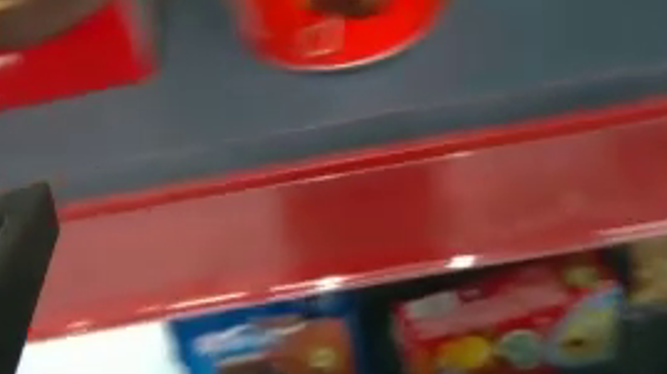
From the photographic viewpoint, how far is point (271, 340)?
1.869 feet

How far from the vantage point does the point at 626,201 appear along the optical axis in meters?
0.24

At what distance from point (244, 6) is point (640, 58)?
0.377 ft

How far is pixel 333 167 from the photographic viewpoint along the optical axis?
22.9cm

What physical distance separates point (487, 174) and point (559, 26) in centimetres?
5.3

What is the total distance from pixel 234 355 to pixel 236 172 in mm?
366

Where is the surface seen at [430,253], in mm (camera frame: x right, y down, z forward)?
(28, 20, 240)

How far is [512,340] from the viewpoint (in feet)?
1.87

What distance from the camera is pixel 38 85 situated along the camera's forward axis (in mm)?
254

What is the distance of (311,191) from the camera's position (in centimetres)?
23.1

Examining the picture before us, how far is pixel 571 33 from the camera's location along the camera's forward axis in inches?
9.70

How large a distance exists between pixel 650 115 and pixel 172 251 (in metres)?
0.14

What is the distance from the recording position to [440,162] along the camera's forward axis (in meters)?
0.23

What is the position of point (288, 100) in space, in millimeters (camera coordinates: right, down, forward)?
(-13, -25, 244)

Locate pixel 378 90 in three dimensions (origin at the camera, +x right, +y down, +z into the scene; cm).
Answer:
(1.3, -2.8, 24.2)

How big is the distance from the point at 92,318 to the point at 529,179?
13.7 centimetres

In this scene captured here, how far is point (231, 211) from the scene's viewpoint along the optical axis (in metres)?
0.23

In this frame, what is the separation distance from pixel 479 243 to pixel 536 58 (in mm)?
56
